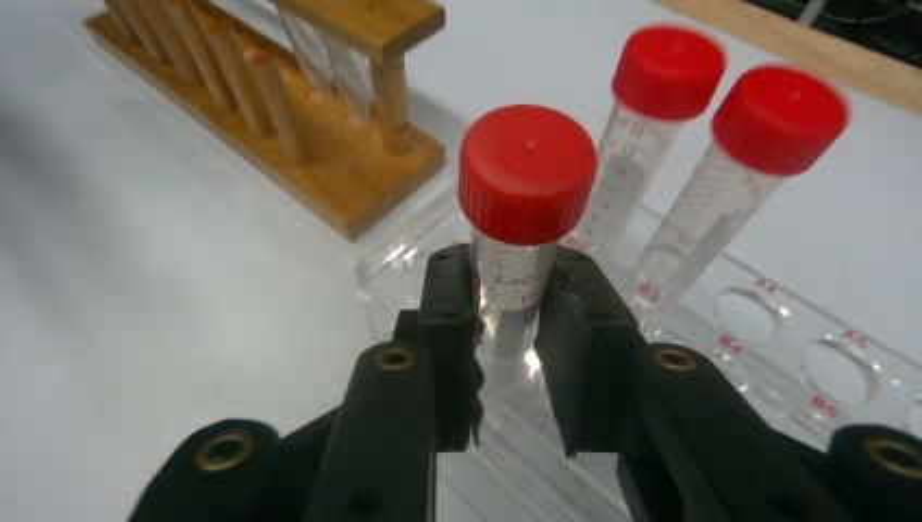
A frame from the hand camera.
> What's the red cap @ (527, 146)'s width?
Approximately 1.7 centimeters.
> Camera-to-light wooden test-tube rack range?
Estimated at 22.8 centimeters.
